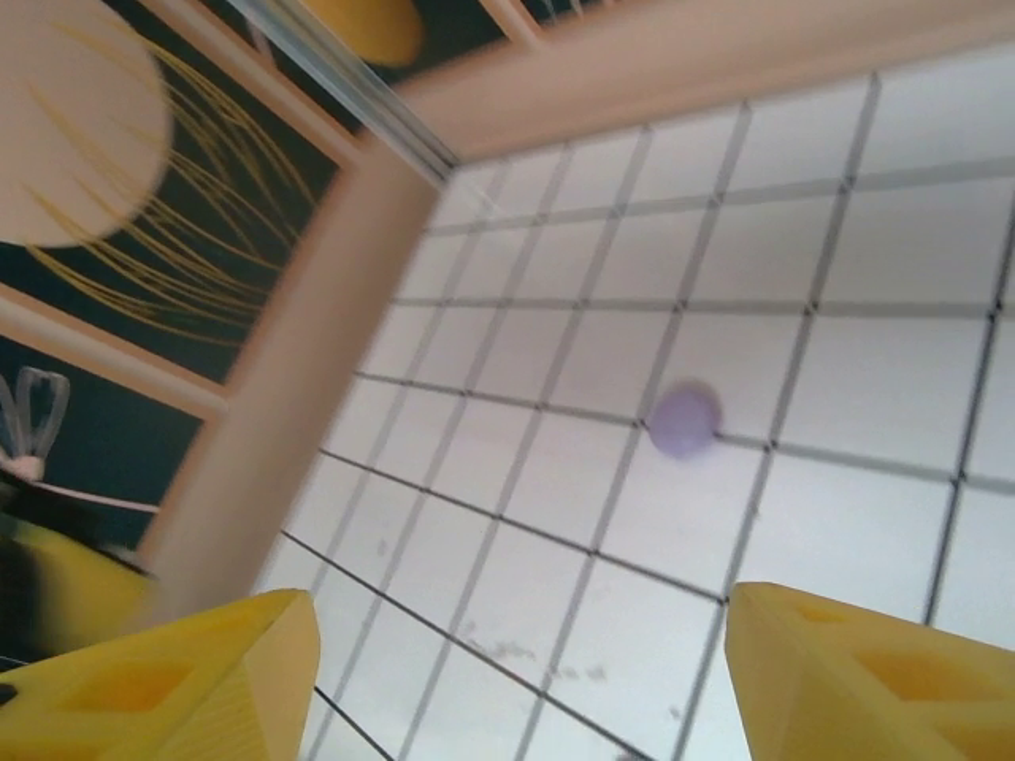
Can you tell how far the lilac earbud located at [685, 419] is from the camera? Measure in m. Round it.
0.42m

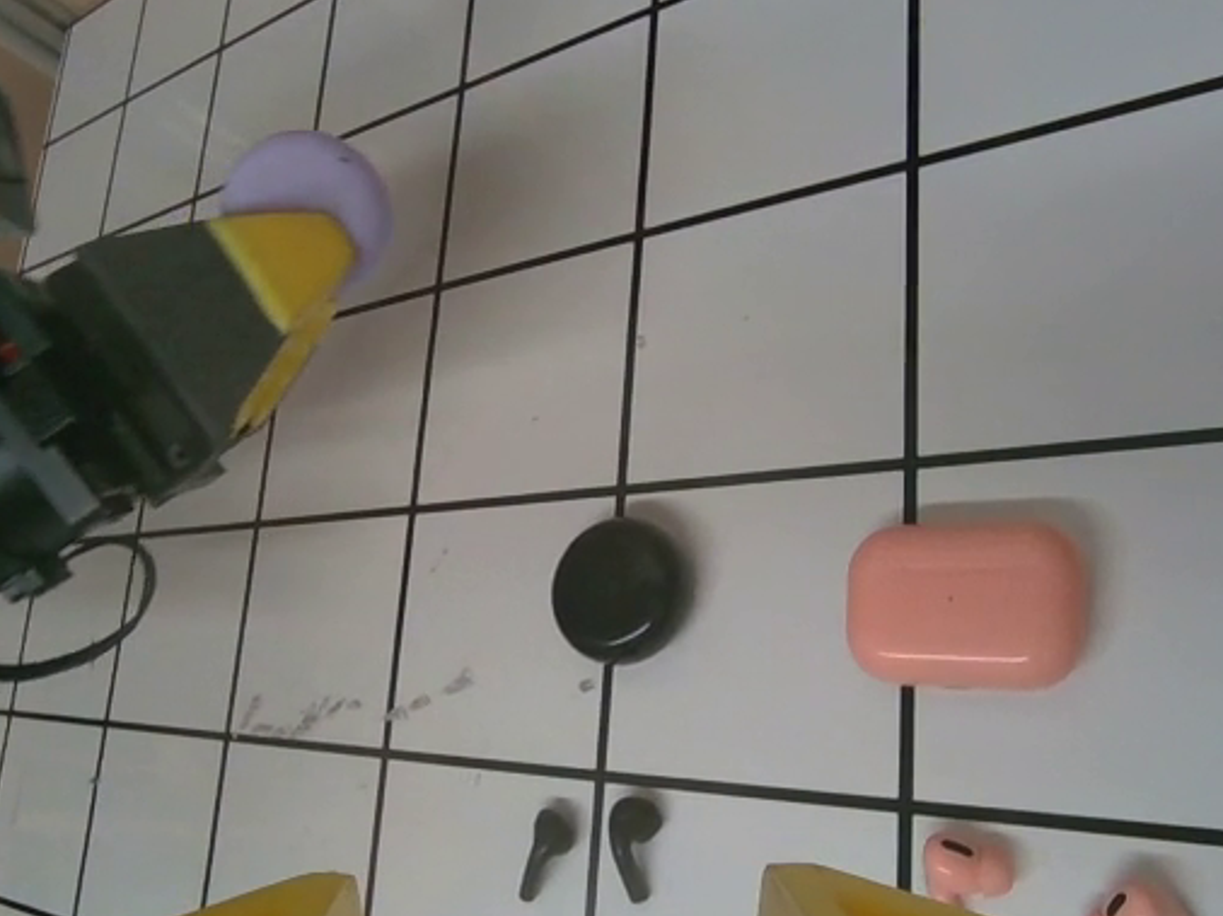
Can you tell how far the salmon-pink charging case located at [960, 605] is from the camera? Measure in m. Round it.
0.25m

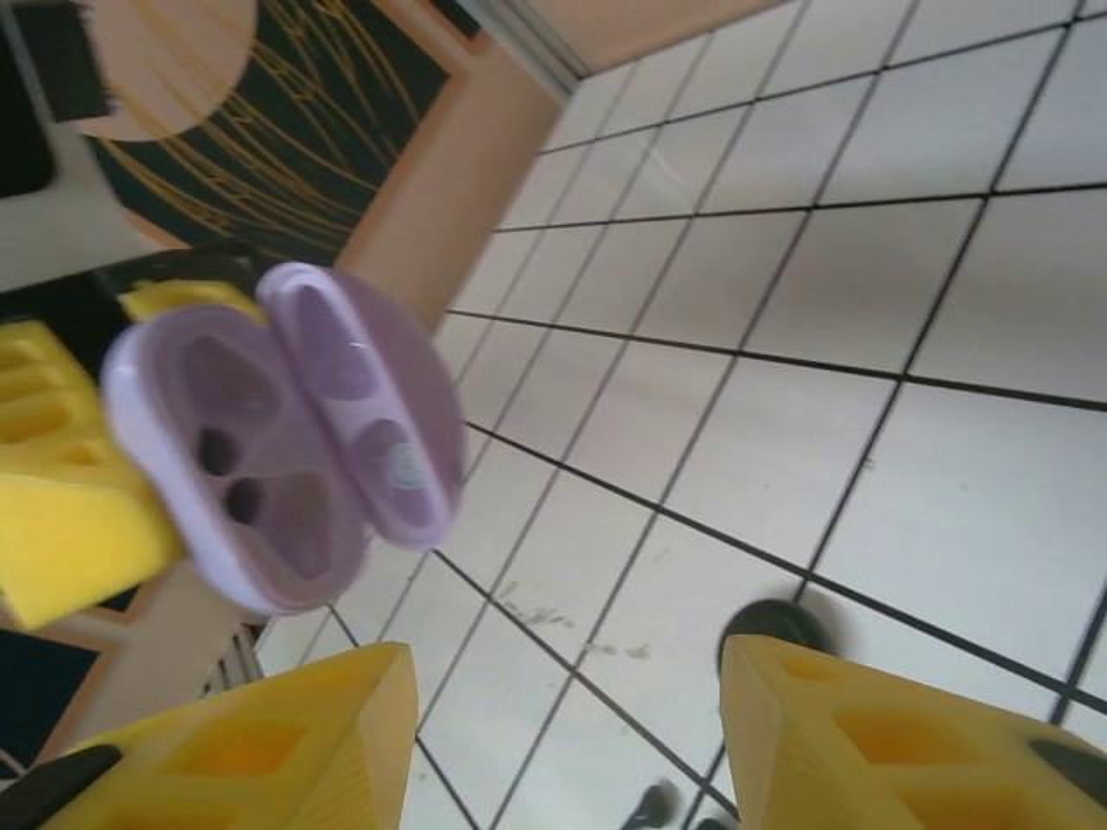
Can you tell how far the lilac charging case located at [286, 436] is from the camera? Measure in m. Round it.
0.10m

